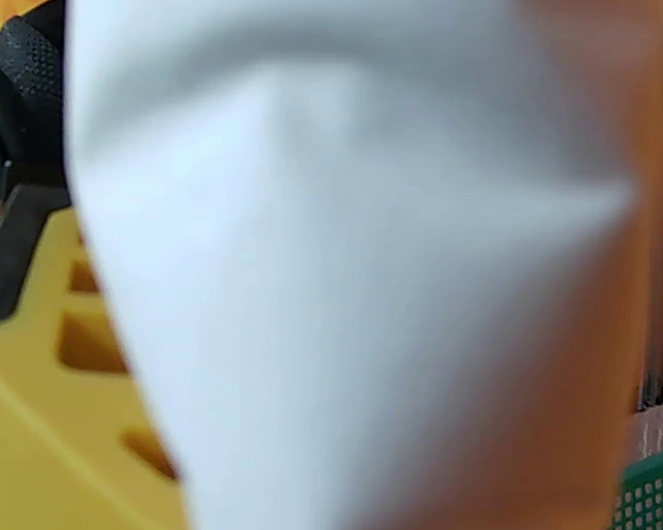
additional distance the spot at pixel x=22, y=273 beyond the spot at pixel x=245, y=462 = 0.021 m.
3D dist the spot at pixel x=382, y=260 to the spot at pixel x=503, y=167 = 0.010 m.
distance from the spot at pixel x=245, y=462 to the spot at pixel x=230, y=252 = 0.013 m.
